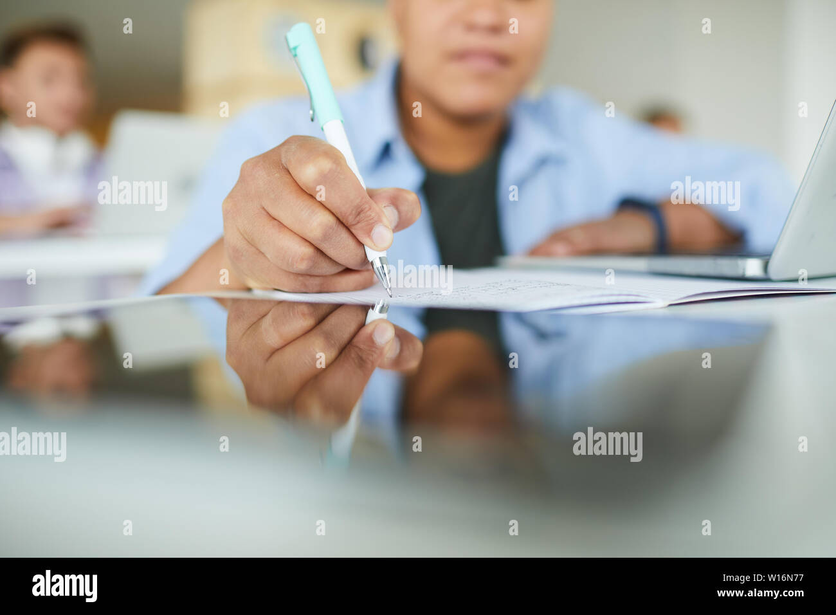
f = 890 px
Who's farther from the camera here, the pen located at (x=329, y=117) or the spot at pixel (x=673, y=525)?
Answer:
pen located at (x=329, y=117)
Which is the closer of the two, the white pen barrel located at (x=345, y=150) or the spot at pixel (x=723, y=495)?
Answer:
spot at pixel (x=723, y=495)
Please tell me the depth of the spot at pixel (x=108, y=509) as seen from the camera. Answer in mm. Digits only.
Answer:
284
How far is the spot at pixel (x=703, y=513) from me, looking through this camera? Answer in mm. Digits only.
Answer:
278
